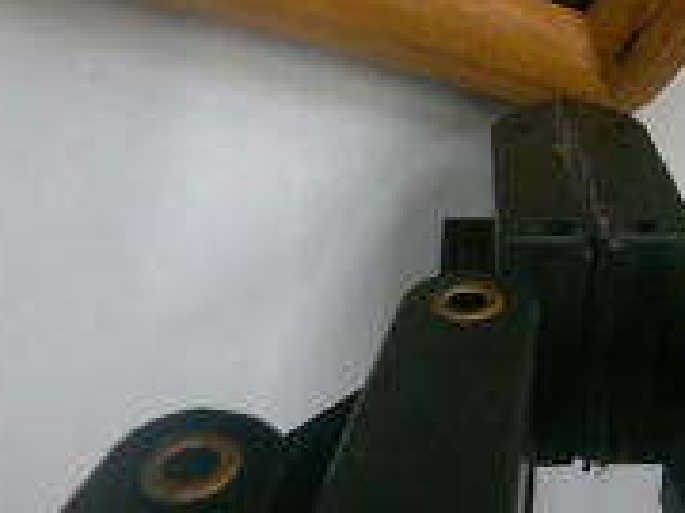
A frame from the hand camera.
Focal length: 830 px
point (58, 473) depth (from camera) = 9.5 centimeters
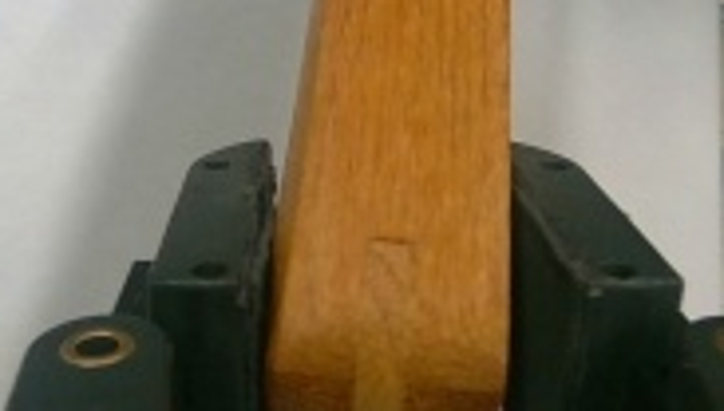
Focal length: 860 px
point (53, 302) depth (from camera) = 18.8 centimeters
